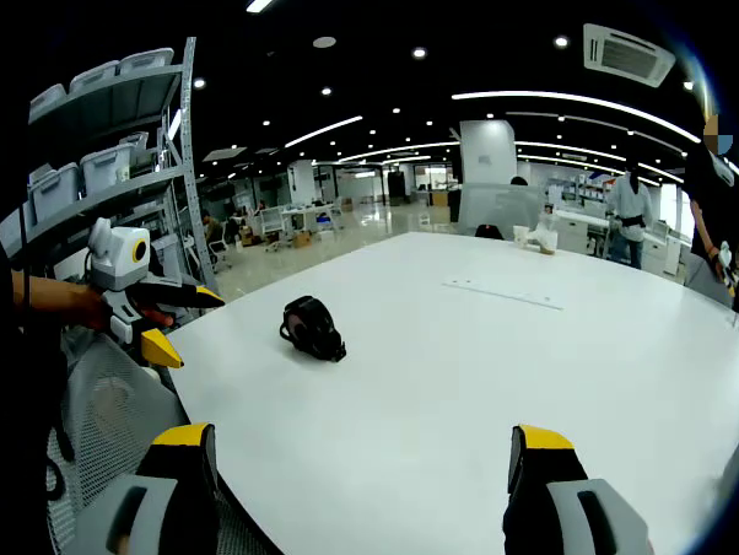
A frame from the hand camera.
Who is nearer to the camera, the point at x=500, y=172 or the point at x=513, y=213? The point at x=513, y=213.
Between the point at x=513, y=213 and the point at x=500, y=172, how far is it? Around 4.778 m.
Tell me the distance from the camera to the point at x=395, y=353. Around 0.372 m.
